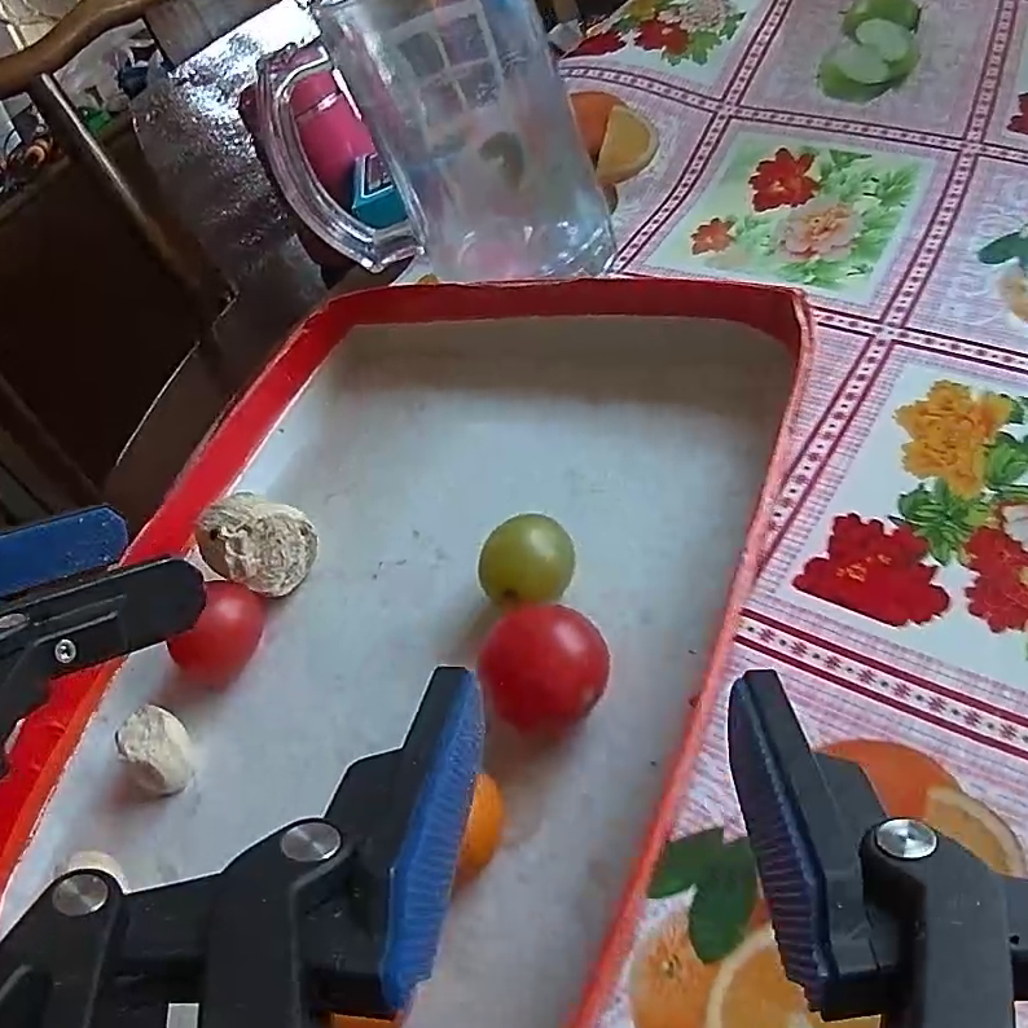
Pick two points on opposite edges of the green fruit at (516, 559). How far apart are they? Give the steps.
Physical size ≈ 2.5 cm
Opposite edges: (479, 559), (574, 559)
Size in pixels = 574 - 479 = 95 px
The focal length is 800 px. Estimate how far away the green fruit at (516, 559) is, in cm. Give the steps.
Depth = focal length × physical size / size in pixels = 800 × 2.5 / 95 = 21.1 cm
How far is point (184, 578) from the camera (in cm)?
16.6
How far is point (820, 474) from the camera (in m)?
0.229
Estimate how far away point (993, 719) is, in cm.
16.5
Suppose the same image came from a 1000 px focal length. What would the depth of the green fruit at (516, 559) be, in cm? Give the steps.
Depth = focal length × physical size / size in pixels = 1000 × 2.5 / 95 = 26.3 cm
